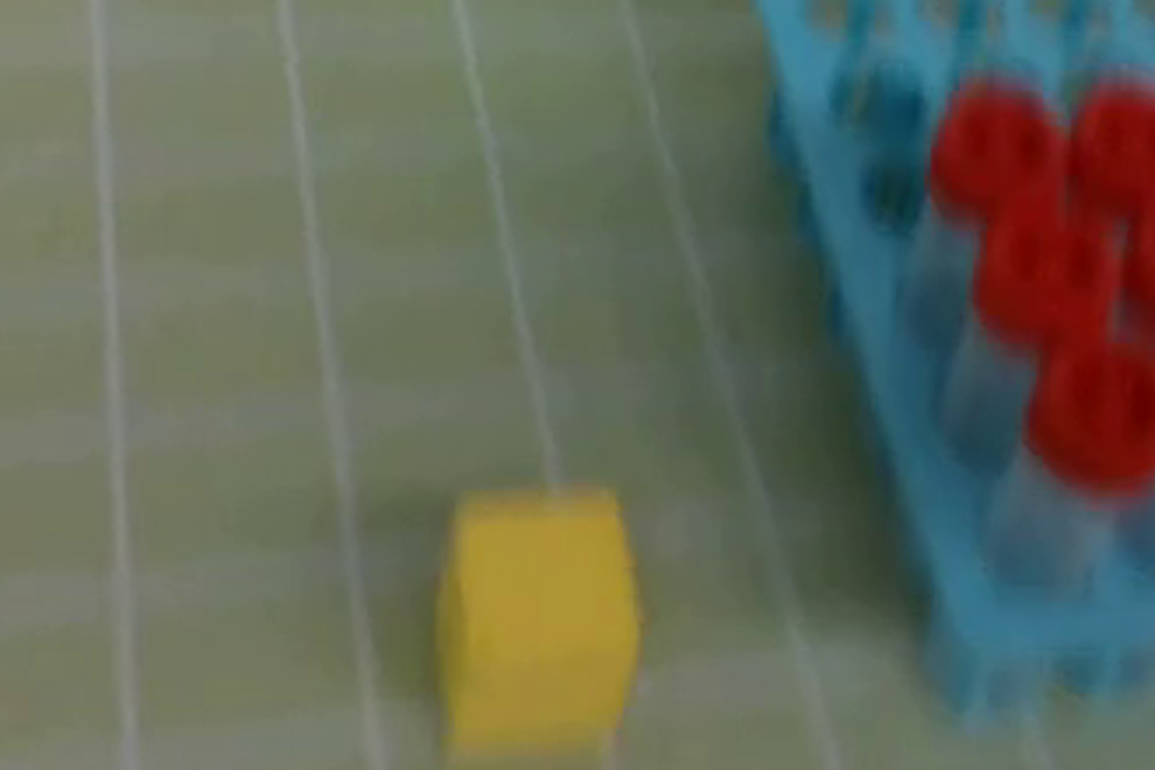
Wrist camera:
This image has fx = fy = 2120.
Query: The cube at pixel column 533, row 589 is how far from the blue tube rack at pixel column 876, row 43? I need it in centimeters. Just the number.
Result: 19
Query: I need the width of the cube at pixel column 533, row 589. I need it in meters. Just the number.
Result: 0.05
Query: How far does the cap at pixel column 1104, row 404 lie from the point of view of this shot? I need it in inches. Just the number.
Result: 17
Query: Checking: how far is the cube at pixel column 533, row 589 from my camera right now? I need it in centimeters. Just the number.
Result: 47
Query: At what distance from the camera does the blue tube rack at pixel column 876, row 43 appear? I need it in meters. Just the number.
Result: 0.59
